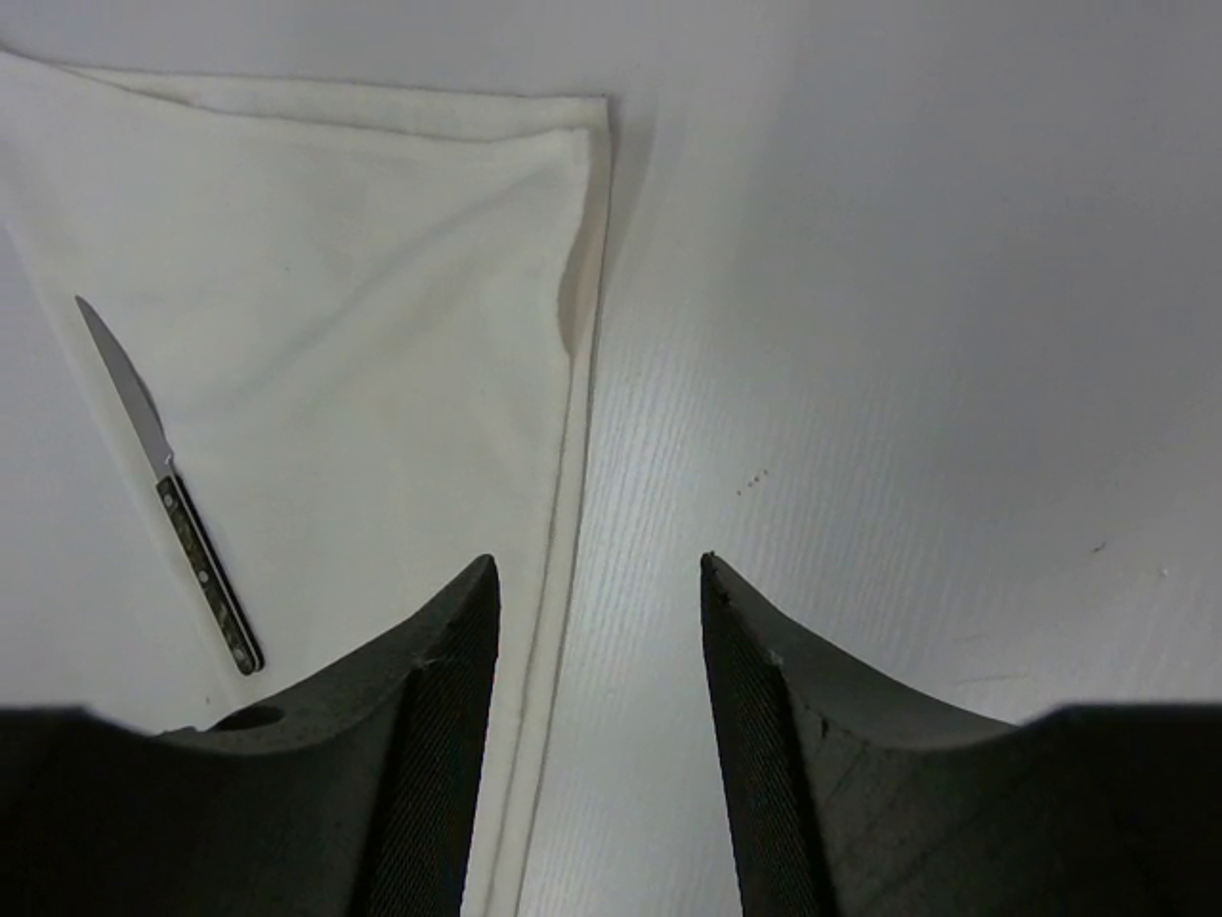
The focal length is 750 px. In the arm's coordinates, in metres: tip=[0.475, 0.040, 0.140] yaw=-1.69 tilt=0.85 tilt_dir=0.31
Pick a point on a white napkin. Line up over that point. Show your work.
White napkin: at (340, 277)
Where the gripper would land: (755, 482)
Offset right in the picture ≈ -0.189 m
Offset up in the picture ≈ 0.083 m
Picture right, in the arm's axes = (cos(yaw), sin(yaw)) = (cos(-1.69), sin(-1.69)) = (-0.119, -0.993)
Picture up, in the arm's axes = (-sin(yaw), cos(yaw)) = (0.993, -0.119)
Move = offset right × picture right + offset up × picture up = -0.189 × (-0.119, -0.993) + 0.083 × (0.993, -0.119) = (0.105, 0.178) m
New position = tip + move = (0.475, 0.040) + (0.105, 0.178) = (0.580, 0.218) m
Length of the move = √(0.105² + 0.178²) = 0.207 m
Lined up before the move (within 0.02 m)? 0.207 ≥ 0.02, so no
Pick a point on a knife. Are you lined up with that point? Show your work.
Knife: at (138, 402)
Where the gripper would land: (755, 482)
Offset right in the picture ≈ -0.347 m
Offset up in the picture ≈ 0.027 m
Picture right, in the arm's axes = (cos(yaw), sin(yaw)) = (cos(-1.69), sin(-1.69)) = (-0.119, -0.993)
Picture up, in the arm's axes = (-sin(yaw), cos(yaw)) = (0.993, -0.119)
Move = offset right × picture right + offset up × picture up = -0.347 × (-0.119, -0.993) + 0.027 × (0.993, -0.119) = (0.068, 0.341) m
New position = tip + move = (0.475, 0.040) + (0.068, 0.341) = (0.543, 0.381) m
Length of the move = √(0.068² + 0.341²) = 0.348 m
Lined up (within 0.02 m)? 0.348 ≥ 0.02, so no
